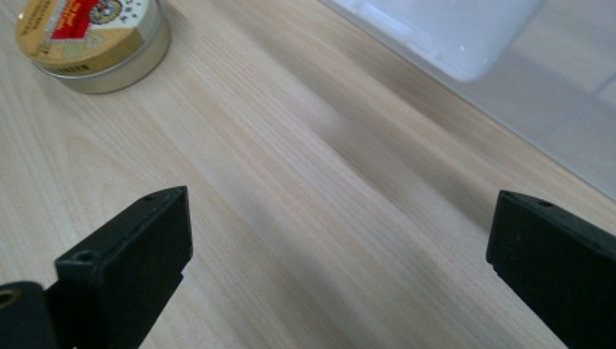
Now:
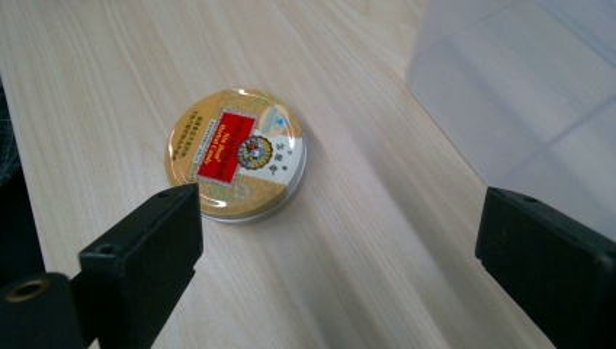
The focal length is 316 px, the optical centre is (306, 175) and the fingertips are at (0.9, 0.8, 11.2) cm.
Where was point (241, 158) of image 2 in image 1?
[93, 18]
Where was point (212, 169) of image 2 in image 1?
[65, 32]
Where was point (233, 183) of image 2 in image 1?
[85, 37]
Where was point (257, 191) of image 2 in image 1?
[109, 37]
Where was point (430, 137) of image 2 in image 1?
out of view
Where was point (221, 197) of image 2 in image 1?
[74, 49]
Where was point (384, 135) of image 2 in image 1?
out of view
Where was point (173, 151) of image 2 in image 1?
[24, 27]
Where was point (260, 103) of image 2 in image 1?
out of view
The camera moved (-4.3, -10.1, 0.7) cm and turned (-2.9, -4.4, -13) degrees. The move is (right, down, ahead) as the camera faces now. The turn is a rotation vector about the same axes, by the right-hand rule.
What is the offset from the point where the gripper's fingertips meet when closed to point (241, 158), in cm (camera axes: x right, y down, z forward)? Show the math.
In image 1: (93, 18)
Lens distortion: small
Corrected for the turn = (93, 18) rotated by (2.9, 4.4, 13) degrees = (162, -36)
Shift in y = -36 − 158 = -194 px
Pixels from centre = -36 − 175 = -211 px
Depth = (focal length × move down − pixels from centre × move ahead) / shift = (316 × (-10.1) − (-211) × 0.7) / (-194) = (-3191.6 − (-147.7)) / (-194) = -3043.9 / (-194) = 15.7 cm
Right of the camera = (x − centre x) × depth / focal length = (241 − 306) × 15.7 / 316 = -3.2 cm
Down from the camera = (y − centre y) × depth / focal length = (158 − 175) × 15.7 / 316 = -0.8 cm
From the fingertips = (right, down, depth) − fingertips = (-3.2, -0.8, 15.7) − (0.9, 0.8, 11.2) = (-4.1, -1.6, 4.5) cm
Between the fingers? no
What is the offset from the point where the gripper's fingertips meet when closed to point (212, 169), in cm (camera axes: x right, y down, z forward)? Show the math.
In image 1: (65, 32)
Lens distortion: small
Corrected for the turn = (65, 32) rotated by (2.9, 4.4, 13) degrees = (133, -27)
Shift in y = -27 − 169 = -196 px
Pixels from centre = -27 − 175 = -202 px
Depth = (focal length × move down − pixels from centre × move ahead) / shift = (316 × (-10.1) − (-202) × 0.7) / (-196) = (-3191.6 − (-141.4)) / (-196) = -3050.2 / (-196) = 15.6 cm
Right of the camera = (x − centre x) × depth / focal length = (212 − 306) × 15.6 / 316 = -4.6 cm
Down from the camera = (y − centre y) × depth / focal length = (169 − 175) × 15.6 / 316 = -0.3 cm
From the fingertips = (right, down, depth) − fingertips = (-4.6, -0.3, 15.6) − (0.9, 0.8, 11.2) = (-5.5, -1.1, 4.4) cm
Between the fingers? no
